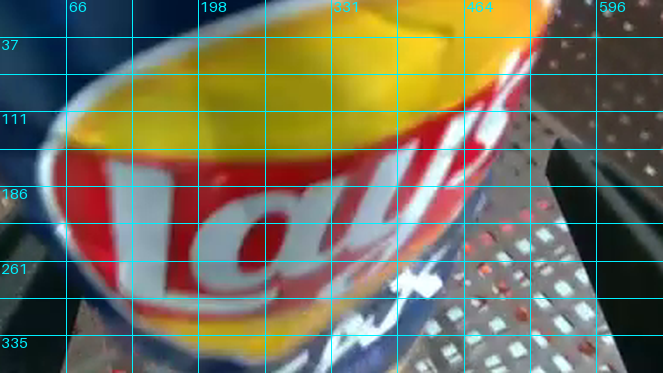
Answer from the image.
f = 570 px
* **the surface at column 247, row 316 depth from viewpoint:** 2.7 inches
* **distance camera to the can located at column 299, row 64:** 1.7 inches
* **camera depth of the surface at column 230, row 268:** 2.4 inches
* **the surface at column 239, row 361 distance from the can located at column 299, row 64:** 1.9 inches
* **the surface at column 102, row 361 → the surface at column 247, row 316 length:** 6.6 inches
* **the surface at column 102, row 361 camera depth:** 8.2 inches
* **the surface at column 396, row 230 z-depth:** 2.6 inches
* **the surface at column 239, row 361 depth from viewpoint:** 3.0 inches
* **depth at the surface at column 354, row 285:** 2.8 inches
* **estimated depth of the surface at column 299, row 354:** 3.1 inches
